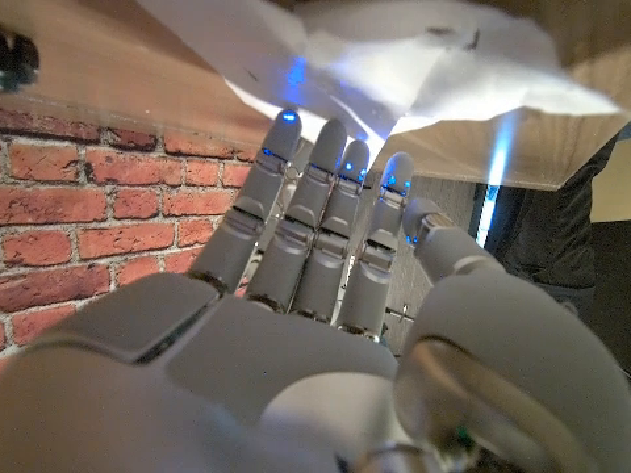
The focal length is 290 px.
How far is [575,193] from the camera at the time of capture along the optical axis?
1.029 meters

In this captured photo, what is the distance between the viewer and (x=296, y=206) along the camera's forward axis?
119mm

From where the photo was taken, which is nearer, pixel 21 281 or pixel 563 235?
pixel 21 281

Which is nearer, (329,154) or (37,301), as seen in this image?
(329,154)

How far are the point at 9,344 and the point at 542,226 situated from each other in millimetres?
1576

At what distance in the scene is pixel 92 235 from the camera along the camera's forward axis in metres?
0.616

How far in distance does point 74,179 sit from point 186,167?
8.43 inches

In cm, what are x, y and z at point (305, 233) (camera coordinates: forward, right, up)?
(11.7, -0.3, 0.1)

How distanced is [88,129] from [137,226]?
19.1 centimetres

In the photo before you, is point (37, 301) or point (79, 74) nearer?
point (79, 74)

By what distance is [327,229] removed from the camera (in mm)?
120

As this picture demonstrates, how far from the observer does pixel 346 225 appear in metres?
0.123

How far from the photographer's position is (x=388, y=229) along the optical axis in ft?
0.411

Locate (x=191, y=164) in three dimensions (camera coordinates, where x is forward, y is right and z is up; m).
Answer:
(0.744, -0.301, 0.161)

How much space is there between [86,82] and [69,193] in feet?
1.620

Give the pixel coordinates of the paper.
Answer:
(343, 59)

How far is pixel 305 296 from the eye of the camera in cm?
10.8

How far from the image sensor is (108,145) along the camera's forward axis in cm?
61.3
